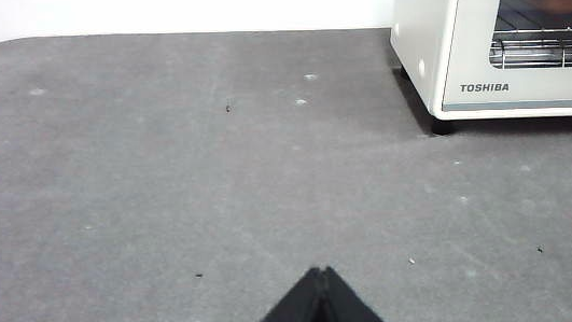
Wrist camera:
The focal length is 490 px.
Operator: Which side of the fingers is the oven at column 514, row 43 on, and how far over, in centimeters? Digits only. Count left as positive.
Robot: -15.4
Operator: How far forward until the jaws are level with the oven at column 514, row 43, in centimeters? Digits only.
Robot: 30.2
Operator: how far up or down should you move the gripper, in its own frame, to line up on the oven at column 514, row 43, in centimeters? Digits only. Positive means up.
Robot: 3.9
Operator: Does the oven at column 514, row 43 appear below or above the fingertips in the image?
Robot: above
